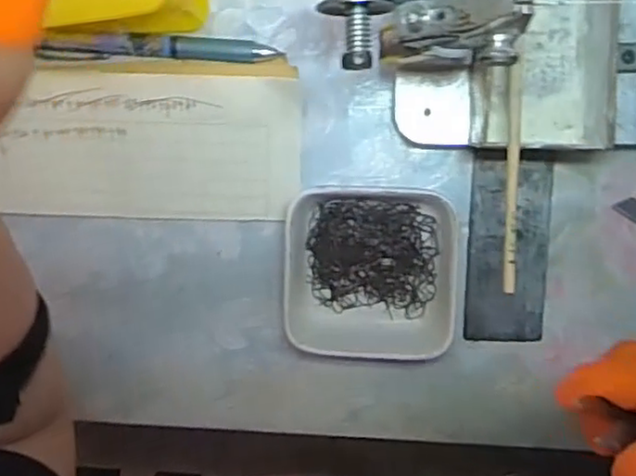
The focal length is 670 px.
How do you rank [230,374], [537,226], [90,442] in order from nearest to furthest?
[537,226]
[230,374]
[90,442]

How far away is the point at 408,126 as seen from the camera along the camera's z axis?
311 millimetres

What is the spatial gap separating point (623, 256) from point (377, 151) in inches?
5.11

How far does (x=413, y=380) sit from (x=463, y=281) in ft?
0.191

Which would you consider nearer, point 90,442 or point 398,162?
point 398,162

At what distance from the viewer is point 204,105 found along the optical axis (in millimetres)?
331

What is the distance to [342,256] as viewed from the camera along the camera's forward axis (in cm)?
33.4

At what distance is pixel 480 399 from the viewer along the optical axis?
0.341 meters

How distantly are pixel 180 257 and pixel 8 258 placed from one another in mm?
118

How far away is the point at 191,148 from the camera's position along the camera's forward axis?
336 mm

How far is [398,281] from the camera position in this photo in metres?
0.333

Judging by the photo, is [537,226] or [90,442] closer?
[537,226]

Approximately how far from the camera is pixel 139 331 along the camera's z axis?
36.2cm

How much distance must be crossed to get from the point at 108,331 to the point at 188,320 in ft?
0.149

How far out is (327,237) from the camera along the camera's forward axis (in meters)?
0.333

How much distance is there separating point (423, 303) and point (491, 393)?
5.9 centimetres

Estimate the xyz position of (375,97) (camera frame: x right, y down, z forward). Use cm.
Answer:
(2.9, -6.9, 33.1)

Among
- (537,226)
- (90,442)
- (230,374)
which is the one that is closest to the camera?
(537,226)

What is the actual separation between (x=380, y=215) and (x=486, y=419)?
0.117 metres

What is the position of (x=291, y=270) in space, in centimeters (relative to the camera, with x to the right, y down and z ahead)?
(-1.3, 1.6, 32.1)

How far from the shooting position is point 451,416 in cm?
34.5

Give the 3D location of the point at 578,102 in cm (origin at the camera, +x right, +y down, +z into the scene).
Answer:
(11.6, -6.0, 29.8)

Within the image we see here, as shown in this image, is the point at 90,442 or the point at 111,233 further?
the point at 90,442
